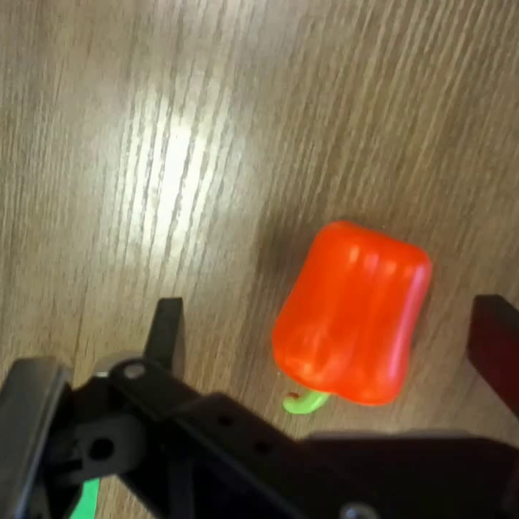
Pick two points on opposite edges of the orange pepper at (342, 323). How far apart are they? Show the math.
Real span: about 4.3 cm
Endpoints: (282, 307), (410, 341)
Span in pixels = sqrt((410 - 282)^2 + (341 - 307)^2) = 132 px
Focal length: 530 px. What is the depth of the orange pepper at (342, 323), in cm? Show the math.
Depth = focal length * real span / span in pixels = 530 * 4.3 / 132 = 17.3 cm
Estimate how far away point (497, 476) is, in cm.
8.6
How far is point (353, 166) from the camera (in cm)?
20.7
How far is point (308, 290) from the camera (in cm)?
17.5
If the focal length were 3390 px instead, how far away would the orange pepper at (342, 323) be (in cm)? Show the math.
Depth = focal length * real span / span in pixels = 3390 * 4.3 / 132 = 110.4 cm
